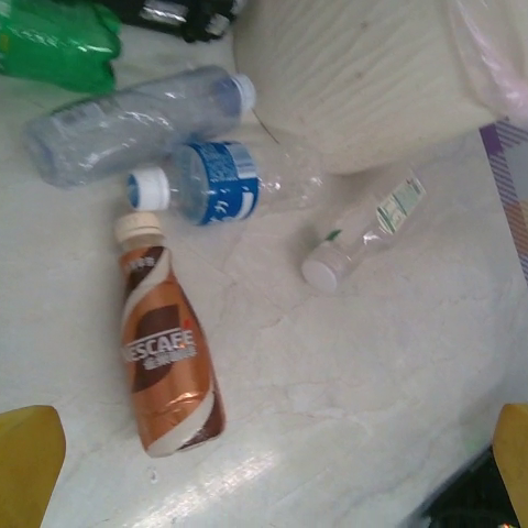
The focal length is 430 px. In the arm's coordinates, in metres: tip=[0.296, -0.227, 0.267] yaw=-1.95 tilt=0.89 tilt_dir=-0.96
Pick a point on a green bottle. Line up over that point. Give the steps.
Green bottle: at (62, 43)
Going straight down, the gripper lands at: (70, 395)
Gap right in the image ≈ -0.039 m
Gap up in the image ≈ 0.220 m
Image right, in the arm's axes = (cos(yaw), sin(yaw)) = (cos(-1.95), sin(-1.95)) = (-0.370, -0.929)
Image up, in the arm's axes = (-sin(yaw), cos(yaw)) = (0.929, -0.370)
Move = gap right × image right + gap up × image up = -0.039 × (-0.370, -0.929) + 0.220 × (0.929, -0.370) = (0.219, -0.045) m
Goal = tip + move = (0.296, -0.227) + (0.219, -0.045) = (0.515, -0.272) m
Distance to move = √(0.219² + (-0.045)²) = 0.224 m
Already lined up (within 0.02 m)? 0.224 ≥ 0.02, so no
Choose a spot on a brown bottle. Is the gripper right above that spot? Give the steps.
Brown bottle: at (178, 409)
Going straight down, the gripper lands at: (70, 395)
Gap right in the image ≈ 0.053 m
Gap up in the image ≈ -0.008 m
Image right, in the arm's axes = (cos(yaw), sin(yaw)) = (cos(-1.95), sin(-1.95)) = (-0.370, -0.929)
Image up, in the arm's axes = (-sin(yaw), cos(yaw)) = (0.929, -0.370)
Move = gap right × image right + gap up × image up = 0.053 × (-0.370, -0.929) + (-0.008) × (0.929, -0.370) = (-0.027, -0.046) m
Goal = tip + move = (0.296, -0.227) + (-0.027, -0.046) = (0.269, -0.273) m
Distance to move = √((-0.027)² + (-0.046)²) = 0.053 m
Lined up (within 0.02 m)? 0.053 ≥ 0.02, so no
